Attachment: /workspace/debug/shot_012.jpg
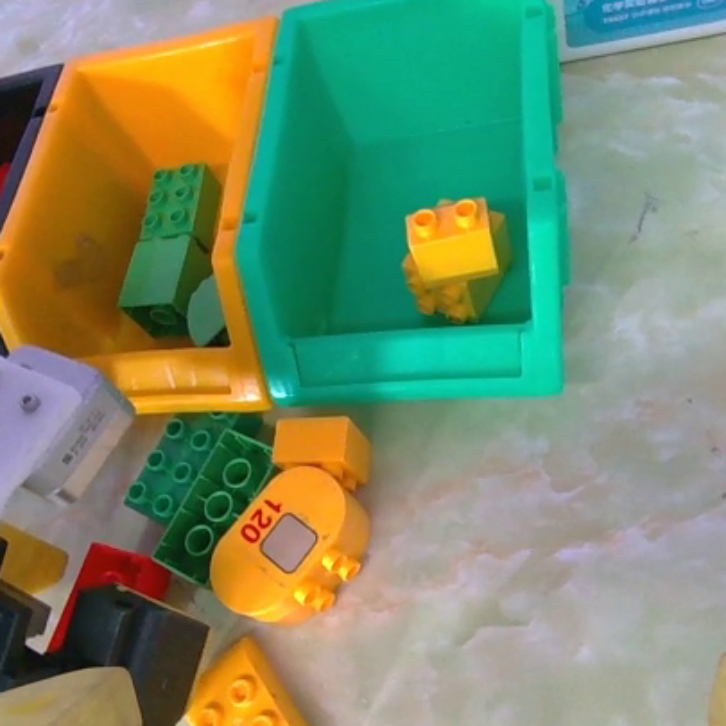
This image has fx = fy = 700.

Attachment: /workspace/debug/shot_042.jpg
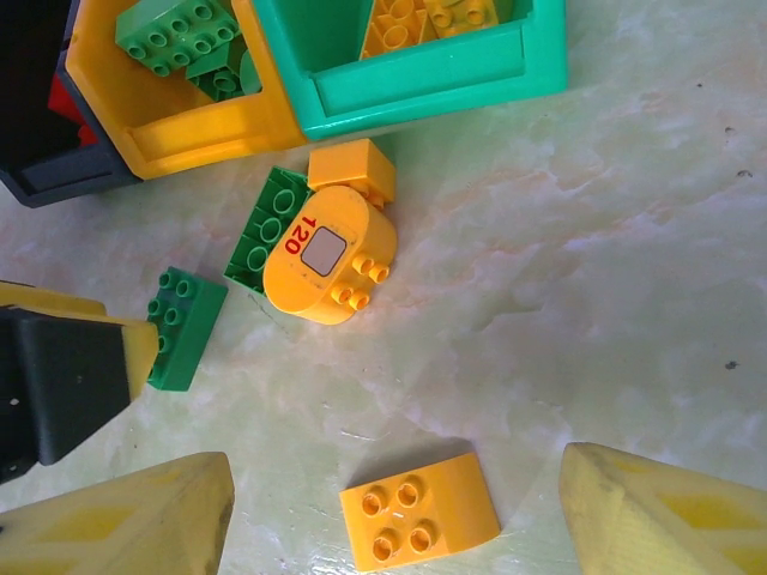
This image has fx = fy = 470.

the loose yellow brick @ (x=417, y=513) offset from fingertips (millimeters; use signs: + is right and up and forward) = (10, -79, 55)
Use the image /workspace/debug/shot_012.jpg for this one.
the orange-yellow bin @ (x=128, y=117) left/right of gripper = left
